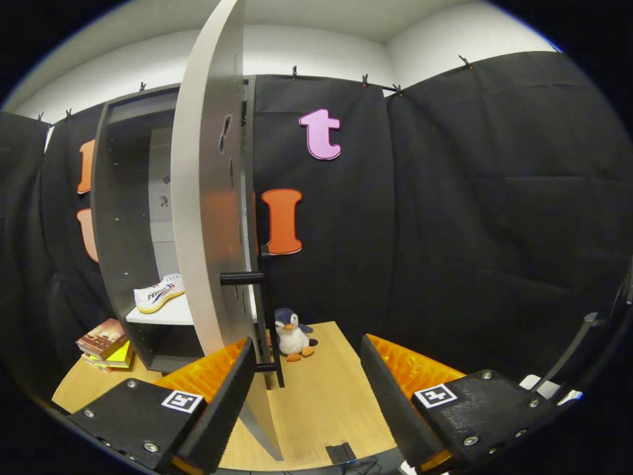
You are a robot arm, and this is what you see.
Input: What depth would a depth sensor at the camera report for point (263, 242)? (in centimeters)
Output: ~97.0 cm
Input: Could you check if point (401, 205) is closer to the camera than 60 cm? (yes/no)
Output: No
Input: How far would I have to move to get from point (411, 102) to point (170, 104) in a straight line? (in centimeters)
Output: ~106.4 cm
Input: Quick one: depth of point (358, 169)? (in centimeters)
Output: ~103.6 cm
